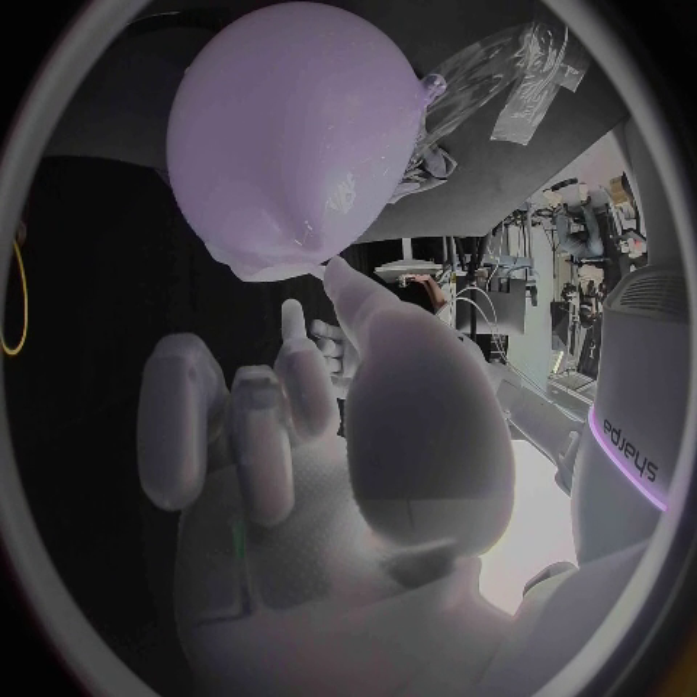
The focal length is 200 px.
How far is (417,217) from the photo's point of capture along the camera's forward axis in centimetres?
47.4

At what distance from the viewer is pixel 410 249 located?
155.2 centimetres

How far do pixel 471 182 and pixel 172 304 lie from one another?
799 millimetres

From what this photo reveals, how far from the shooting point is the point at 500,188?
276 millimetres

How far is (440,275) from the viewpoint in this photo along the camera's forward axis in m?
1.469

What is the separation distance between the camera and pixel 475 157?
8.71 inches

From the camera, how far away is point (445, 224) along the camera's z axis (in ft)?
1.638

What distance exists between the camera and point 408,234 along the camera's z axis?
60.0 cm

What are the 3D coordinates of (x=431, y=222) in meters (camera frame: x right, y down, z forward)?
(0.266, -0.300, 0.503)

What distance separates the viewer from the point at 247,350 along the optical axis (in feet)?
2.543

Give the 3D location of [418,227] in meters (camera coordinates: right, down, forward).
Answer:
(0.238, -0.303, 0.541)

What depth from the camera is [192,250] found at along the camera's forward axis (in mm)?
491

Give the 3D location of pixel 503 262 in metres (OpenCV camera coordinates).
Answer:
(1.158, -0.499, 1.083)

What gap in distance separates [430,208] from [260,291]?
731mm

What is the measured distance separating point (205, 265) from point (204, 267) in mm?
11
